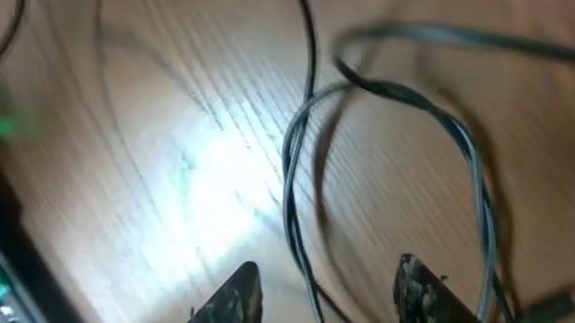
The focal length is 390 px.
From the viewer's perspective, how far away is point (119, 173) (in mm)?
303

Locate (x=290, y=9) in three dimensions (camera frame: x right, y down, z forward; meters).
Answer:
(0.002, -0.096, 0.243)

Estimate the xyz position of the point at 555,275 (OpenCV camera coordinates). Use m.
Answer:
(0.158, 0.067, 0.217)

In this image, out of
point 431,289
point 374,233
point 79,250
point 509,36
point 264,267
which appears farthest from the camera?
point 79,250

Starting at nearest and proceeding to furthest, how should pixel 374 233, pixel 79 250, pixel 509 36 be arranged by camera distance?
pixel 509 36
pixel 374 233
pixel 79 250

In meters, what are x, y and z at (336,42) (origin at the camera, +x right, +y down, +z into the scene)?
(0.030, -0.073, 0.237)

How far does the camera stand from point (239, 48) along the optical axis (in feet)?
0.844

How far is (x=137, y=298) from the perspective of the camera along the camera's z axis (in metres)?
0.316

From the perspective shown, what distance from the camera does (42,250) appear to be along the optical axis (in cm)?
33.9

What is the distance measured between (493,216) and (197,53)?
21.6 centimetres

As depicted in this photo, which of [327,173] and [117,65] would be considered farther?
[117,65]

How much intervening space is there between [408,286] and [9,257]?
0.354 meters

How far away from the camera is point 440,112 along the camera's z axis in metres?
0.223

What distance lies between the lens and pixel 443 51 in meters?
0.218

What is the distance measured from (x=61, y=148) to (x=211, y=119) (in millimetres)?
131

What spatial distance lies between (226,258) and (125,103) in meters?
0.134

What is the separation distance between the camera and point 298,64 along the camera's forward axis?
0.809ft

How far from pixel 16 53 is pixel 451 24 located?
31.9 cm

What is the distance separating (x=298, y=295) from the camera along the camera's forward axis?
0.272 metres

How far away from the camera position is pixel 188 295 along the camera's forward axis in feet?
0.986

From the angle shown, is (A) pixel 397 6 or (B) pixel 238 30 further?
(B) pixel 238 30

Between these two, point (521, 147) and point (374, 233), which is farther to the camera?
point (374, 233)

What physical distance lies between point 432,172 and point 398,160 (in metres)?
0.021
